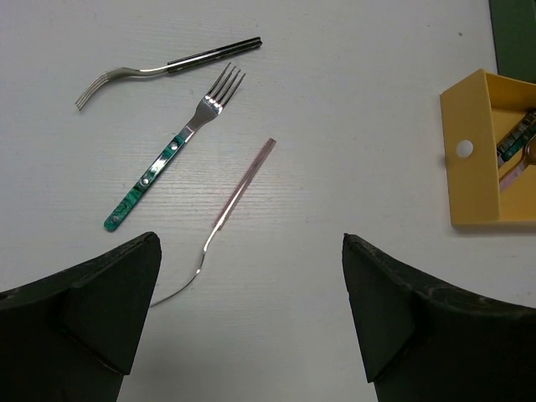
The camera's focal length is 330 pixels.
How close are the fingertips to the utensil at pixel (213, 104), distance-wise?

Looks like 9.9 inches.

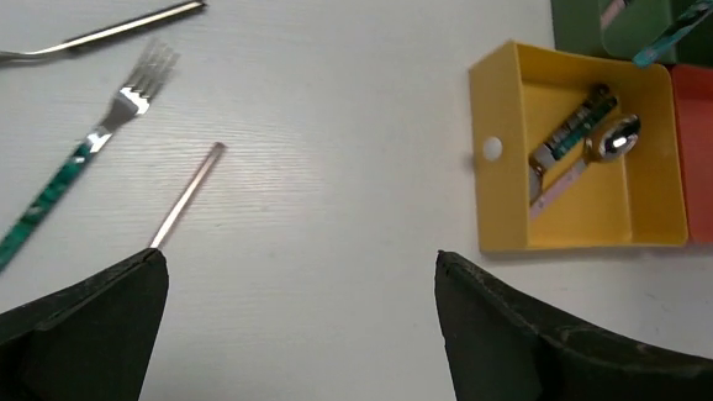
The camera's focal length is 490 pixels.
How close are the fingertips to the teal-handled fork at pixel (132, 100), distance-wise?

Looks like 11.3 inches.

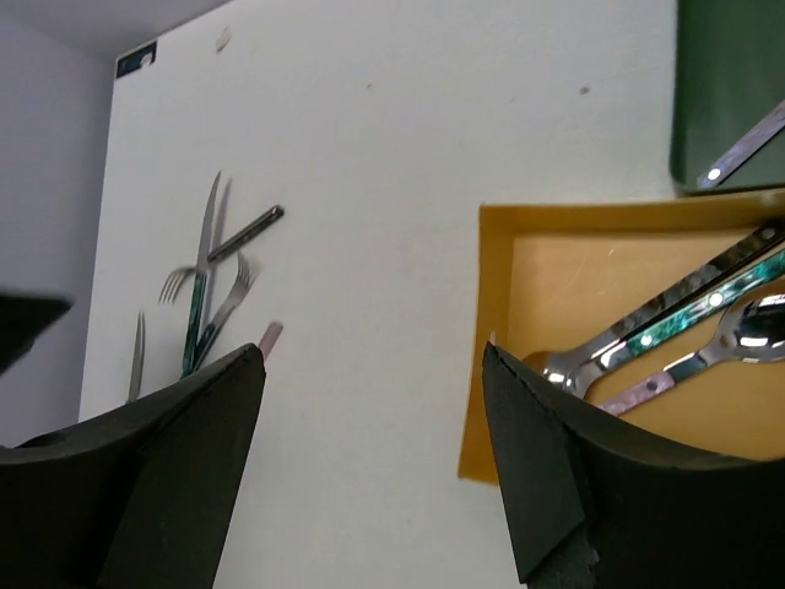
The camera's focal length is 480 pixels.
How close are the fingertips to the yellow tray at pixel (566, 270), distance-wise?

Looks like 9.6 inches.

